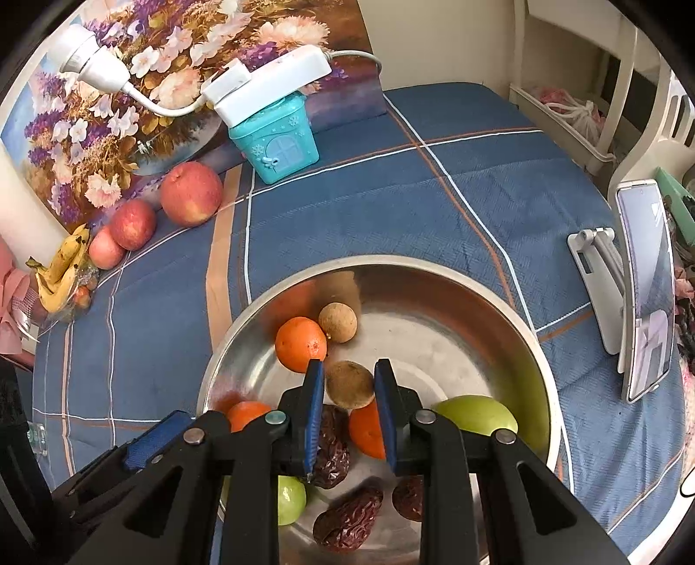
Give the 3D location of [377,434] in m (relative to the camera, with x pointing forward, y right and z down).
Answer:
(0.128, 0.016, 0.072)

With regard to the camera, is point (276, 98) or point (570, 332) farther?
point (276, 98)

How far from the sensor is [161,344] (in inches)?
8.65

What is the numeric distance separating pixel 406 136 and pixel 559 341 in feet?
0.849

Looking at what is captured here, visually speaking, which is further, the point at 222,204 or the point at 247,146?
the point at 222,204

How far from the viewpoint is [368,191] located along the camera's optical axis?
0.230 metres

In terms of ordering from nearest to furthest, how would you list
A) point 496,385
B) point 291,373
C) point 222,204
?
1. point 496,385
2. point 291,373
3. point 222,204

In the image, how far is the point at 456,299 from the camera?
6.16 inches

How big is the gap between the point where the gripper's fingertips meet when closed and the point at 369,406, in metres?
0.025

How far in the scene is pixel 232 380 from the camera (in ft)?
0.563

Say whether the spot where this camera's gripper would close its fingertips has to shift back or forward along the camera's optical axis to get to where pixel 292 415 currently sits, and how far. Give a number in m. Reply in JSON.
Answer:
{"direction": "back", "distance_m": 0.048}

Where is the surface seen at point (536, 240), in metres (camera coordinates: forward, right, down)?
(0.178, 0.159, -0.049)

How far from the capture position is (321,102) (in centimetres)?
26.2

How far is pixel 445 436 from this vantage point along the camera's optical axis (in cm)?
6.8

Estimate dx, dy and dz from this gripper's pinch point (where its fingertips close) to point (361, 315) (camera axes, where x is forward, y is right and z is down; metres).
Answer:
(0.057, 0.009, -0.025)

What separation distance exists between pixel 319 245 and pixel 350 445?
15.2cm

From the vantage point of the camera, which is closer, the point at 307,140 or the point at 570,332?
the point at 570,332

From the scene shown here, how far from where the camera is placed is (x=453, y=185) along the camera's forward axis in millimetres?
216

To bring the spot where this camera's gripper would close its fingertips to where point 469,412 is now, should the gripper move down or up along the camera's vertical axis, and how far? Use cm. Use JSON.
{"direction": "down", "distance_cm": 2.5}

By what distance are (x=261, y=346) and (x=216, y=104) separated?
0.222 meters

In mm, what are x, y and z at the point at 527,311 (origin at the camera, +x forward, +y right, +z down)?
(160, 130, 10)

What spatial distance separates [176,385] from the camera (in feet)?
0.658

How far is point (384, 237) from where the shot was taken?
8.05 inches

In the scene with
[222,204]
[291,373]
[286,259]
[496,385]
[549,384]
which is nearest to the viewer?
[549,384]

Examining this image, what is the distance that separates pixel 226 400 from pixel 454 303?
0.169m

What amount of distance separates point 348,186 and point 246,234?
10.8 cm

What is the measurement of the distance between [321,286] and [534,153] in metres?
0.285
